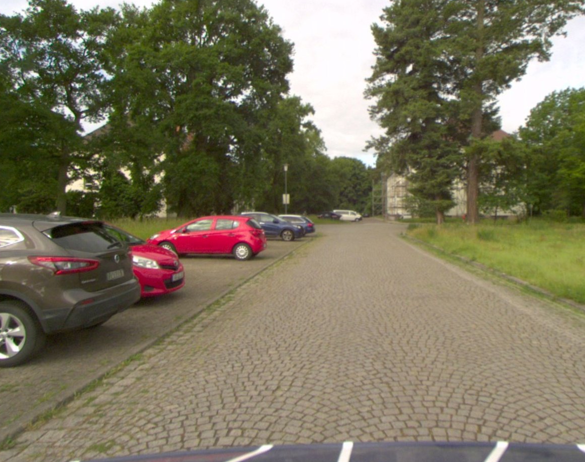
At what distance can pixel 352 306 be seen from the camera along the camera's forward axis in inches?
313

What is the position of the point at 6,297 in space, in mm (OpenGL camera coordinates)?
(-2809, -654, -5036)

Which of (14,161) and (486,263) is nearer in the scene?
(486,263)

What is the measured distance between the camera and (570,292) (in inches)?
320

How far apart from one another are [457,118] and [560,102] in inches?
1164

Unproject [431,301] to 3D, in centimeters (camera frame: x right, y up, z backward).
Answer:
(259, -130, -817)

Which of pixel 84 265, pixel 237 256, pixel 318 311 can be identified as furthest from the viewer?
pixel 237 256

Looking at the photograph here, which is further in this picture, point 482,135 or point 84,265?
point 482,135

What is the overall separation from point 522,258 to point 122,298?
1174 cm

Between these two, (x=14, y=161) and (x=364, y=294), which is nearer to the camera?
(x=364, y=294)

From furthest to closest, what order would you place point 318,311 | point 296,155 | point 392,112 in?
1. point 296,155
2. point 392,112
3. point 318,311

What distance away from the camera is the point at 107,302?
18.7 feet

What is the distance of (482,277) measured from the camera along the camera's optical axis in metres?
11.4

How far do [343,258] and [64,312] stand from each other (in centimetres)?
1143

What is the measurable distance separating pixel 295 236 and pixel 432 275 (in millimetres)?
14345

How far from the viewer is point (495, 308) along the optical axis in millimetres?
7422

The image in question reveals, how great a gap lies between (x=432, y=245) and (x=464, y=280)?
10.4 meters

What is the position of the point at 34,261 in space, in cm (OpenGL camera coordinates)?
(-263, -31, -519)

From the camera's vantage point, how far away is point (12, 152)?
3280cm

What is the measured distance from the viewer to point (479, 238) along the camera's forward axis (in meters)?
19.8

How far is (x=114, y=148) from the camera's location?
3402cm

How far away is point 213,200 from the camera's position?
6395 cm

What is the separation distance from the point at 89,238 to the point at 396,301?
16.7 feet
